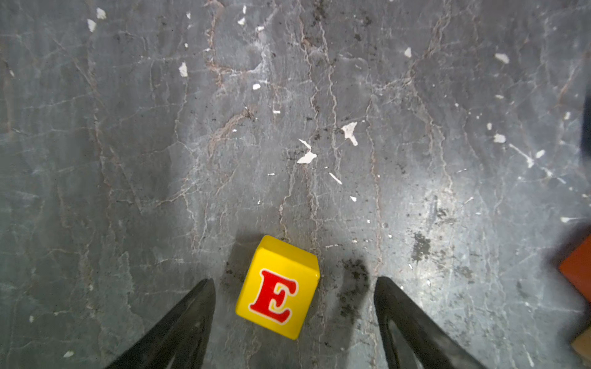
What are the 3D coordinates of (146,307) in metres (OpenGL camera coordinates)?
(-0.075, -0.062, -0.105)

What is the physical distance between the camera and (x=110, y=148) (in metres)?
0.10

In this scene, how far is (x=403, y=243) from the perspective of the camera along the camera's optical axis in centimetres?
10.1

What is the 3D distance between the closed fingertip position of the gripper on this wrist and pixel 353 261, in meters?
0.03

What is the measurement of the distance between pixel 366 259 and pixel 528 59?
11.9 centimetres

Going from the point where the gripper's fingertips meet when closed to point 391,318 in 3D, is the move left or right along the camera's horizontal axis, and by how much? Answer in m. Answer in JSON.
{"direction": "right", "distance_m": 0.038}

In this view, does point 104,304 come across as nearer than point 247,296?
No

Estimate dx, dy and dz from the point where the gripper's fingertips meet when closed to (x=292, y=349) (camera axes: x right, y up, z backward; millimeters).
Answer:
(-1, -30, -8)

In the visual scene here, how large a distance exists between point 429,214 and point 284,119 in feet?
0.27

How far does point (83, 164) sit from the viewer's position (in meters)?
0.10

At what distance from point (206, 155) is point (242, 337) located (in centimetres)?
8.7

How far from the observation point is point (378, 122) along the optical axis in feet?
0.33

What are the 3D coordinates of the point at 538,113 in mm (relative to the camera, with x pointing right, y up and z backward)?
(117, 28, -99)

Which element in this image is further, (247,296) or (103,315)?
(103,315)

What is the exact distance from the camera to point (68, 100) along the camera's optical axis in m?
0.10

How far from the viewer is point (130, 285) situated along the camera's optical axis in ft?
0.34

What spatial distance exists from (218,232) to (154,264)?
36 millimetres

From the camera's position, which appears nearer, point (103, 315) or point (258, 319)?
point (258, 319)

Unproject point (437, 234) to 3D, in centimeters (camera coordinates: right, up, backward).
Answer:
(6.9, -2.6, -10.0)

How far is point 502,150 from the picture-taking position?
0.326 ft

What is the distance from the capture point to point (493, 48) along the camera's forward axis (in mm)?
99

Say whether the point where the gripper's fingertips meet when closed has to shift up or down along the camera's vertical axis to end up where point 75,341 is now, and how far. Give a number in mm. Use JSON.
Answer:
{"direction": "down", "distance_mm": 29}

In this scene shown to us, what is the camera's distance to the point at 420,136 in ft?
0.33

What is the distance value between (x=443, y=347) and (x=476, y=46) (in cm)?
12.1

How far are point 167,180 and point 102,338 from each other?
3.28 inches
